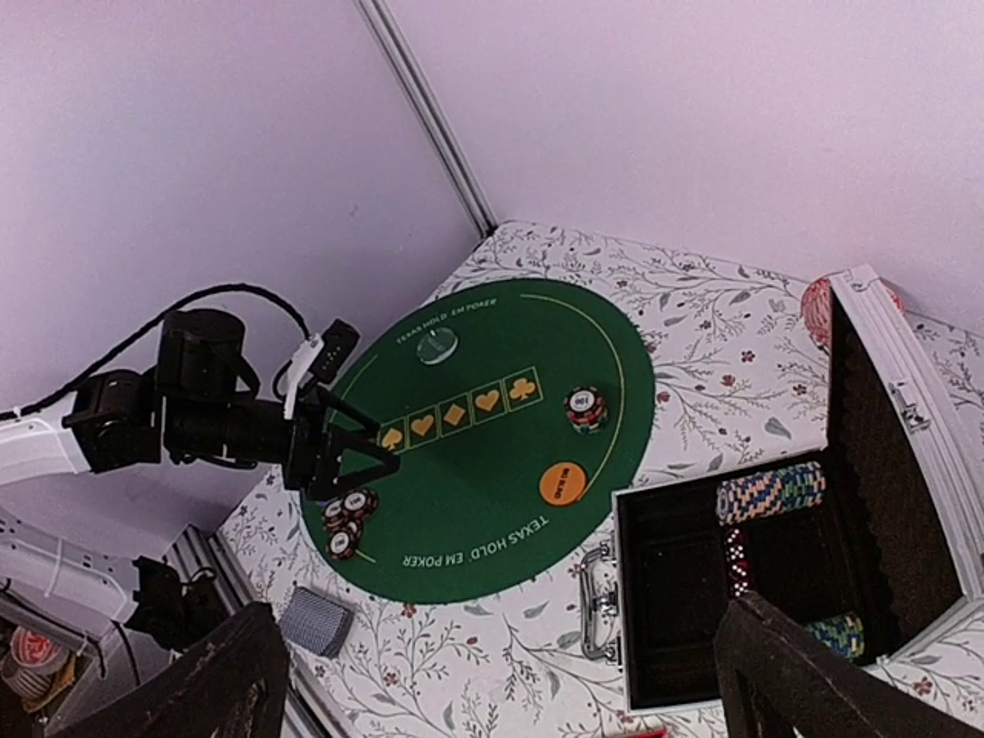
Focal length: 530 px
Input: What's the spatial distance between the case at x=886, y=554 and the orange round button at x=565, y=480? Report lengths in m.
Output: 0.319 m
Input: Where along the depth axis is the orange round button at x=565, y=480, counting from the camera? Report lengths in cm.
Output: 52.7 cm
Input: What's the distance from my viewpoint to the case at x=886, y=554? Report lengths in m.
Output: 0.294 m
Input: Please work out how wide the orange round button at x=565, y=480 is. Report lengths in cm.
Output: 4.8 cm
